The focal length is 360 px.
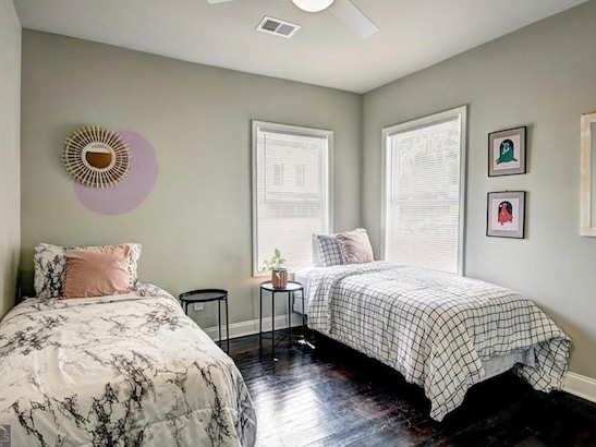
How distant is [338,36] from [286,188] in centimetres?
164

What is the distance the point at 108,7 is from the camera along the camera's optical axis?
256 centimetres

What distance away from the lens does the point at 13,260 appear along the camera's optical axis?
2.61m

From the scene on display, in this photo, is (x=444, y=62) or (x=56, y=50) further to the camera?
(x=444, y=62)

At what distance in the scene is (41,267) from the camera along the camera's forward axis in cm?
260

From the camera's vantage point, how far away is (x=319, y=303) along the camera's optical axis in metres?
3.37

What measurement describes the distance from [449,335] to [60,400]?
2071 mm

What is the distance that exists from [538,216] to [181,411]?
2.85 m

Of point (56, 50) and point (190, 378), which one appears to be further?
point (56, 50)

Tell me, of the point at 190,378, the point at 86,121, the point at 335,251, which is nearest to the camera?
the point at 190,378

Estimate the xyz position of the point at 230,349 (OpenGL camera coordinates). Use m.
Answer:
(-0.65, -1.20, -3.44)

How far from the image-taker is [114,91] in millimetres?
3171

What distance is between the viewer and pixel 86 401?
52.5 inches

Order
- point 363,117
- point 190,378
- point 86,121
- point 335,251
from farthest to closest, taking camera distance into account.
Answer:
point 363,117 > point 335,251 > point 86,121 > point 190,378

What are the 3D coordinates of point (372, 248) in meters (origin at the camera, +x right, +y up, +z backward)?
(0.90, -0.30, -4.43)

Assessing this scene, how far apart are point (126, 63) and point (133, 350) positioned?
105 inches

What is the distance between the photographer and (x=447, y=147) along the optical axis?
3.61m

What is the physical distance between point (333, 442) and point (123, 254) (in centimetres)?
202

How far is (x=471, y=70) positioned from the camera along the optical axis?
10.9 feet

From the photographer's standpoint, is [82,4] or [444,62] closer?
[82,4]

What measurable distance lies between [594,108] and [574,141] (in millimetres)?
233

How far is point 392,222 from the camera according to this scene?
4.26 m

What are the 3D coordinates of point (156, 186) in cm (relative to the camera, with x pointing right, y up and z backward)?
(-132, 34, -335)
